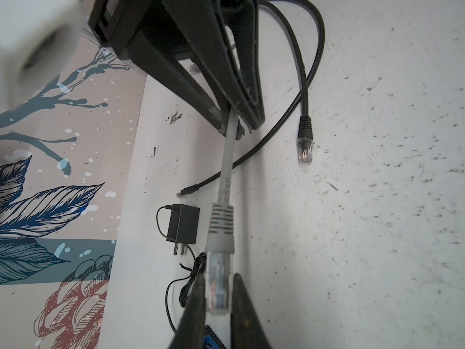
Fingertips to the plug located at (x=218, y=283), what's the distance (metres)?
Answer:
0.015
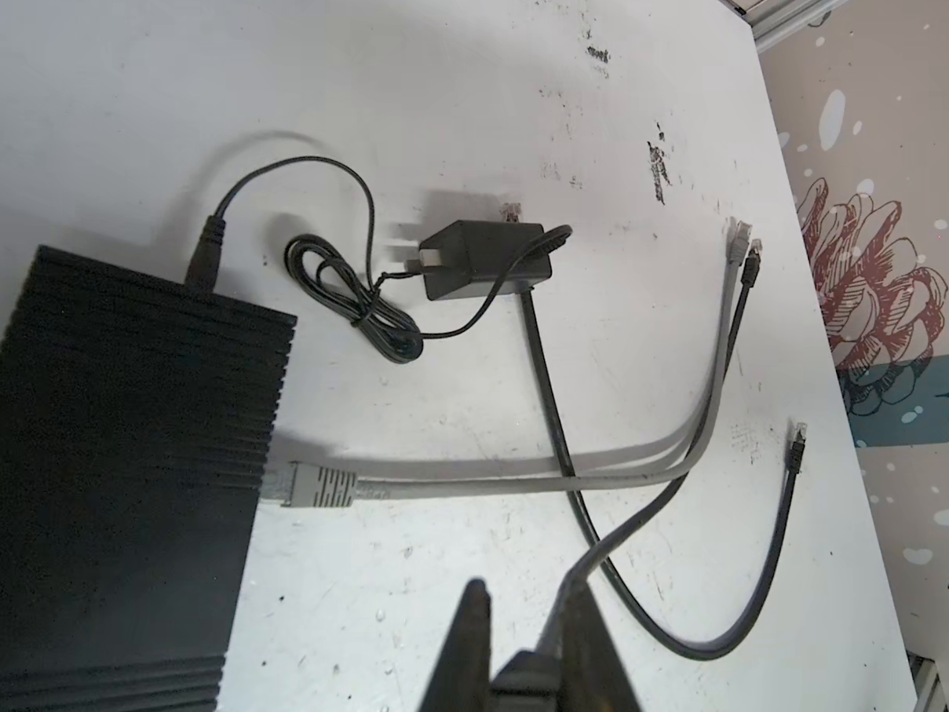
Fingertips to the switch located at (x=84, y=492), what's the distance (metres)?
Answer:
0.111
